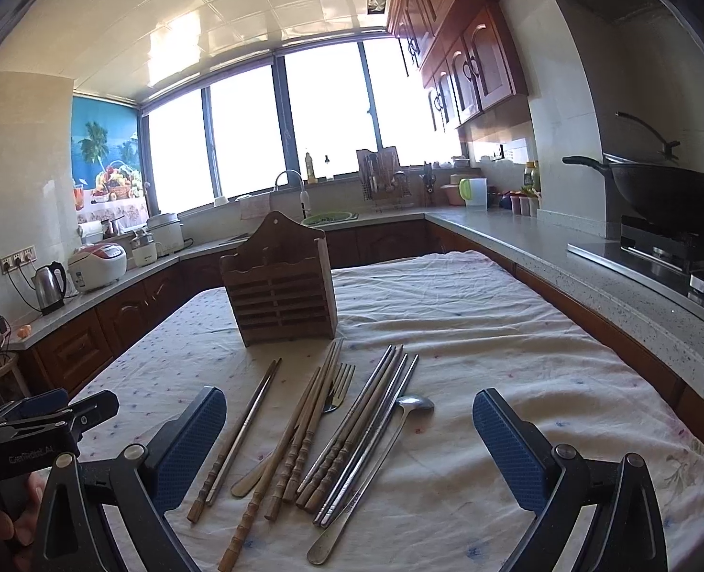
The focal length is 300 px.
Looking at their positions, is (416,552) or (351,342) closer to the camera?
(416,552)

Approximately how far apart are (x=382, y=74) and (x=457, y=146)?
0.810 m

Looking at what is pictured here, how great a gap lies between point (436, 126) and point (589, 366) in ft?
6.368

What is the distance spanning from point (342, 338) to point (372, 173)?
1527 mm

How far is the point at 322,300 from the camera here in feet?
1.299

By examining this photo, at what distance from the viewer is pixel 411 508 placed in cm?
14.9

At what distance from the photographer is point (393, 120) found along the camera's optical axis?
196.1 centimetres

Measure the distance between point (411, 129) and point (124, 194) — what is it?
2311 mm

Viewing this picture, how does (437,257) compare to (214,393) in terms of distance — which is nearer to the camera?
(214,393)

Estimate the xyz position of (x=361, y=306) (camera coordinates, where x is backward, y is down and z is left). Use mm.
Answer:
(-504, 36, -16)

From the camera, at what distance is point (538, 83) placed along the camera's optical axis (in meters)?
0.639

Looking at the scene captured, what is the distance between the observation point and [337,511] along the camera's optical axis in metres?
0.154

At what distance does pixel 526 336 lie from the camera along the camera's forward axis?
31.1 centimetres

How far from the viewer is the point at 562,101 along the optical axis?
562 mm

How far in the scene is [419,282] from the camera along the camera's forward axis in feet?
1.885

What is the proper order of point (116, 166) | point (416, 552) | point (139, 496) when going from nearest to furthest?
point (139, 496) < point (416, 552) < point (116, 166)

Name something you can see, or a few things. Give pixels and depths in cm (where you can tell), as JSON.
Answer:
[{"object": "black wok", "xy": [663, 193]}, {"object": "spoon", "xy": [381, 454], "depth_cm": 20.2}, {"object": "fork", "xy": [340, 387], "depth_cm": 29.6}]

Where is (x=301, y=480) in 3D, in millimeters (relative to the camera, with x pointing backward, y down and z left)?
(-183, 144, 38)
